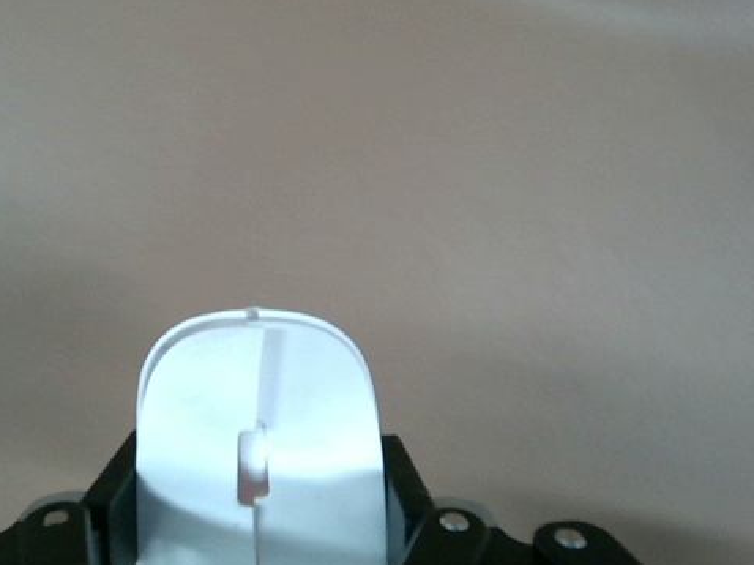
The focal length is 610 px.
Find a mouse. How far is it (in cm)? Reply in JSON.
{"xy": [262, 510], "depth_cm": 13.5}
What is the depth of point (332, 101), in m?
0.357
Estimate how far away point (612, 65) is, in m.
0.369
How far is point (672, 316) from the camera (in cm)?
37.2
